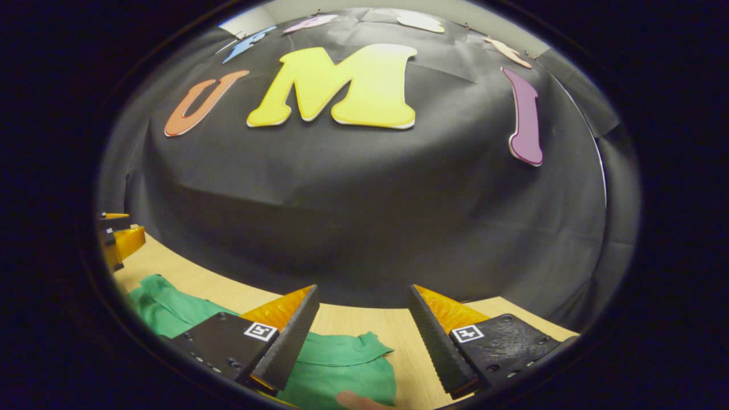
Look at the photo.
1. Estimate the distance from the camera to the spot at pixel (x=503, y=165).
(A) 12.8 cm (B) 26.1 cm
B
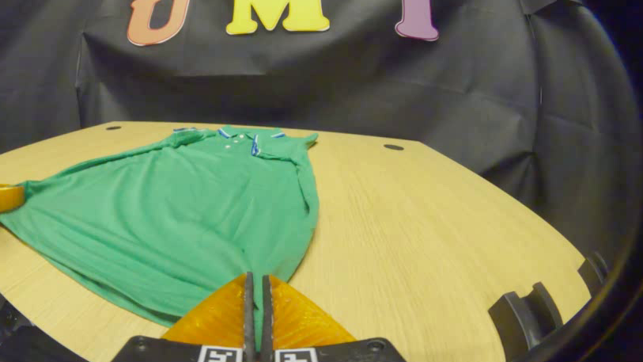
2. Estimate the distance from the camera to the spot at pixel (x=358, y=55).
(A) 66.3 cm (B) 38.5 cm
A
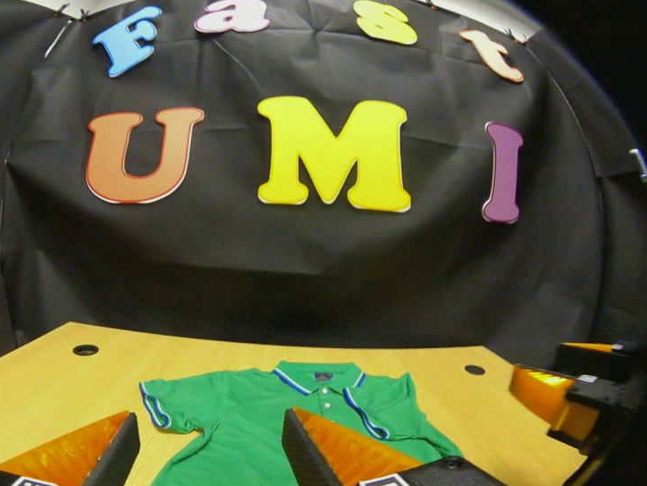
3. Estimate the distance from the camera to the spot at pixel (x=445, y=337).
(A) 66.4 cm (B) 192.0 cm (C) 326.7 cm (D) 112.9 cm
A
